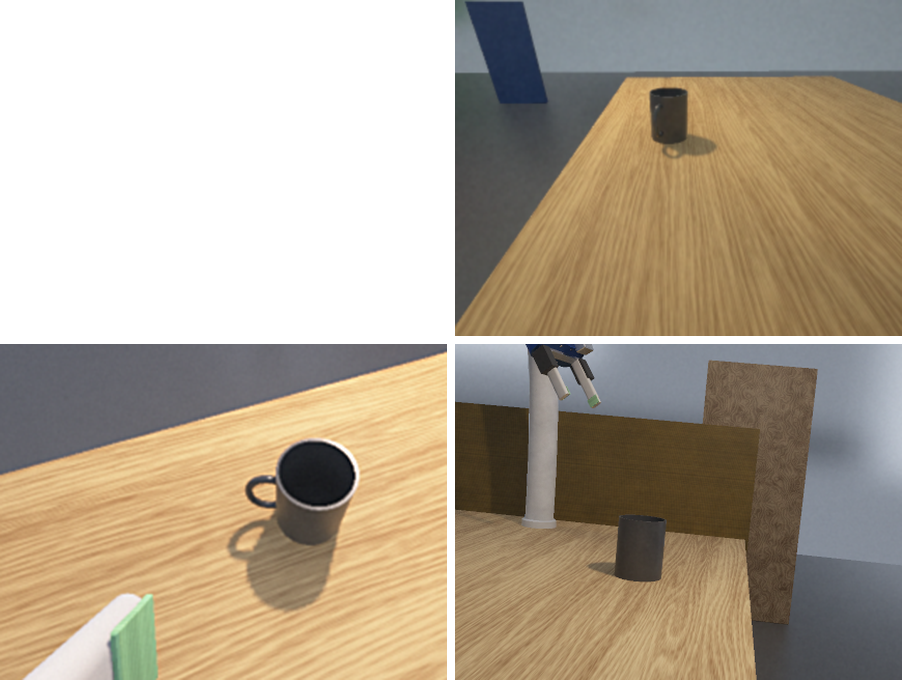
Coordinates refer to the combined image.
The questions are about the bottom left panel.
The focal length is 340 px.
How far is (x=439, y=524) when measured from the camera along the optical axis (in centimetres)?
40.5

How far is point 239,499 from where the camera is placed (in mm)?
465

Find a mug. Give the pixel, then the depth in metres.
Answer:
(311, 484), 0.448 metres

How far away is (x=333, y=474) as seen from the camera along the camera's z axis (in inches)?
15.71

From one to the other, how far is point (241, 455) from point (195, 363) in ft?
3.844

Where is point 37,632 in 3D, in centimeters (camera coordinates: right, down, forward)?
(-20.1, 13.1, 43.5)

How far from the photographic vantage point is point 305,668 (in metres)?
0.369

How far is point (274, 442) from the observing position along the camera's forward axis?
0.495m

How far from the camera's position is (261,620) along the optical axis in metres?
0.397

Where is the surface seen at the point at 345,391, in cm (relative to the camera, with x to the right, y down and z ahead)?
(20.2, -20.0, 51.7)

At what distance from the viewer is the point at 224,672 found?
0.383 meters

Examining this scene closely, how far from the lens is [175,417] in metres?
1.383

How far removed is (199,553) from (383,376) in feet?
1.380
